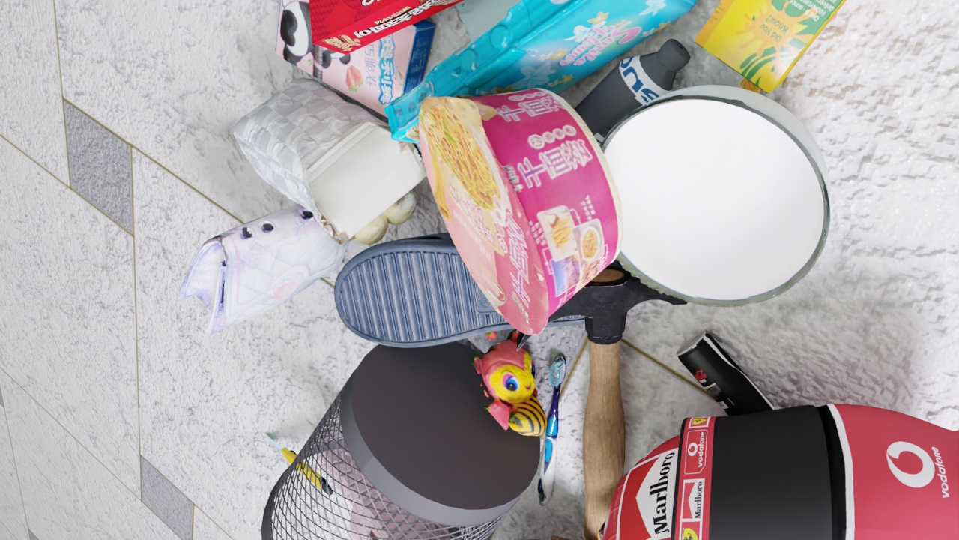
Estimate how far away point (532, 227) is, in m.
0.45
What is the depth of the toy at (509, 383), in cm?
63.6
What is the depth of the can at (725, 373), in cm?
54.5
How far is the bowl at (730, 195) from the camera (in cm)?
46.3
